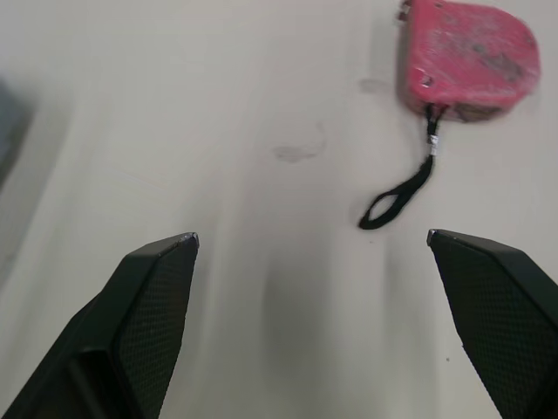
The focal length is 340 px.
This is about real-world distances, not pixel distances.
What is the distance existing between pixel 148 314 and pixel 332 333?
8.3 centimetres

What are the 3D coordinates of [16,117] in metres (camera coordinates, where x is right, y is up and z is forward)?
(-0.126, 0.044, 0.161)

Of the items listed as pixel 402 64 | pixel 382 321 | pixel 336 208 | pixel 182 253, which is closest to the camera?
pixel 182 253

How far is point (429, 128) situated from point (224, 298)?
12.3 cm

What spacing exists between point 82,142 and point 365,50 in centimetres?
15.3

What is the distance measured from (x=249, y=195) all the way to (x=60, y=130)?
0.097 metres

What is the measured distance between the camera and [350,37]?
0.190 metres

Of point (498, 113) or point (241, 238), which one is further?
point (498, 113)

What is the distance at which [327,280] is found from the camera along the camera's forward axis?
0.138 metres

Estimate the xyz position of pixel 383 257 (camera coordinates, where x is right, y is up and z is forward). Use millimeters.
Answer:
(42, -20, 141)

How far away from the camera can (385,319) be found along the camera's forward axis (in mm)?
131

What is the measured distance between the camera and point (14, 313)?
13.0 centimetres

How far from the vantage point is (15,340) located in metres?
0.127

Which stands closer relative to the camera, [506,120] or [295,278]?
[295,278]

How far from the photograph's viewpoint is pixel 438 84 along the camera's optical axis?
15.8 centimetres

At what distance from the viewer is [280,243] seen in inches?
5.72

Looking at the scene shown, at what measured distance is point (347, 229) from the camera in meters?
0.147

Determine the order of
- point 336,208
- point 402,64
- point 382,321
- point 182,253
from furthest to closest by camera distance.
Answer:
point 402,64 → point 336,208 → point 382,321 → point 182,253

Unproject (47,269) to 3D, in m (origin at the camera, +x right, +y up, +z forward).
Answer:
(-0.094, -0.024, 0.137)

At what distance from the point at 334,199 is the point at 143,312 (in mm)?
104

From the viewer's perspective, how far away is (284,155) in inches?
6.38

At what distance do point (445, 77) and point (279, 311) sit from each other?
129mm

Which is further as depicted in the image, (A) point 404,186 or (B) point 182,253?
(A) point 404,186
